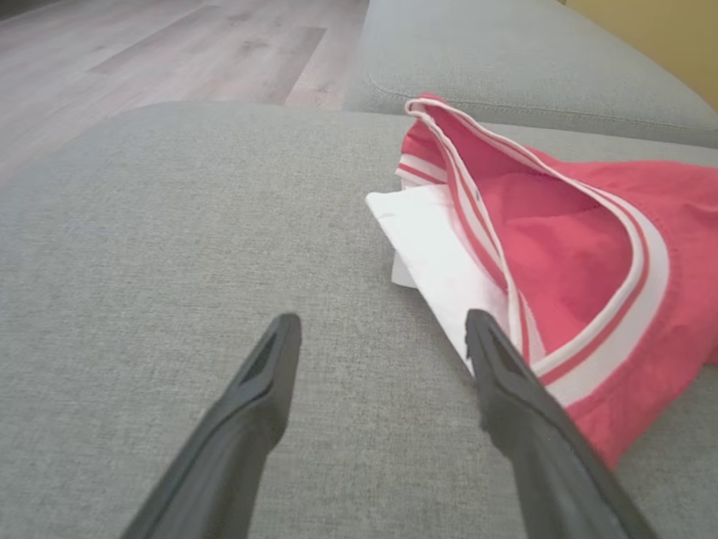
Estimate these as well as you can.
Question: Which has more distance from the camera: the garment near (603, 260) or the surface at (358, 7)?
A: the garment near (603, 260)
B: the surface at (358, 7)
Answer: B: the surface at (358, 7)

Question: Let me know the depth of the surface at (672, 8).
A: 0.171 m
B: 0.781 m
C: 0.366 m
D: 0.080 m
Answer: B: 0.781 m

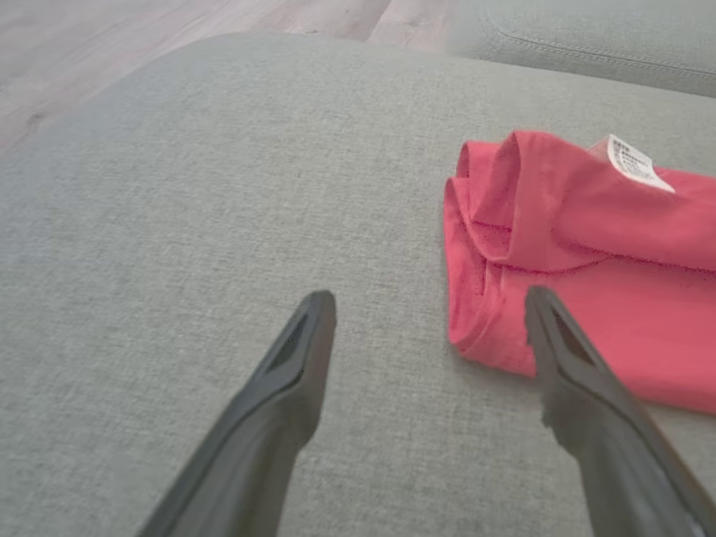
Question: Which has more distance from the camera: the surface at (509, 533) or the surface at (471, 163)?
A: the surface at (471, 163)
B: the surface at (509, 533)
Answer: A: the surface at (471, 163)

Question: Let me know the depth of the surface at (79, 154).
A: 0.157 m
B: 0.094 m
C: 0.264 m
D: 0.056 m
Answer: C: 0.264 m

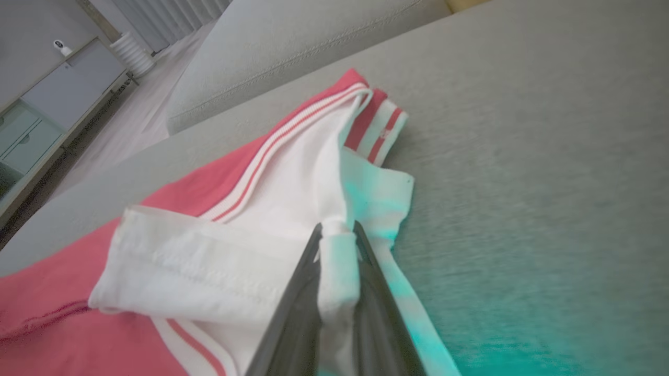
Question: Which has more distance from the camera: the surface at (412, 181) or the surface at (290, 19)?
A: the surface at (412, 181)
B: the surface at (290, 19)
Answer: B: the surface at (290, 19)

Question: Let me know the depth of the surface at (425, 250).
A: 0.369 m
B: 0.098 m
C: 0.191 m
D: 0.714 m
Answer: B: 0.098 m

